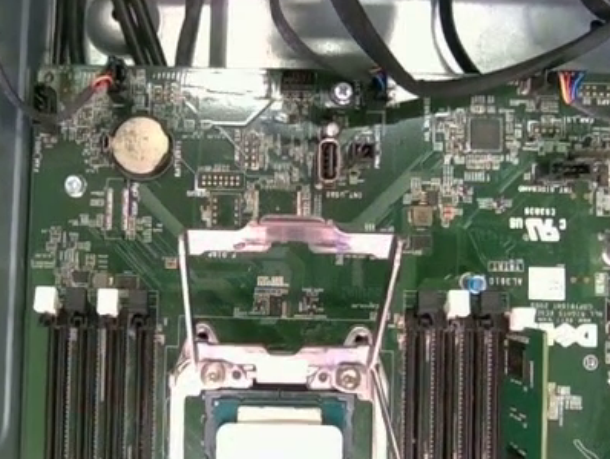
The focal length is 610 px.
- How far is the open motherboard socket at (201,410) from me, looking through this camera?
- 208 millimetres
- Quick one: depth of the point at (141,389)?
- 206 millimetres
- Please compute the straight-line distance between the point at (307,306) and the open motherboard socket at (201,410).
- 52 millimetres
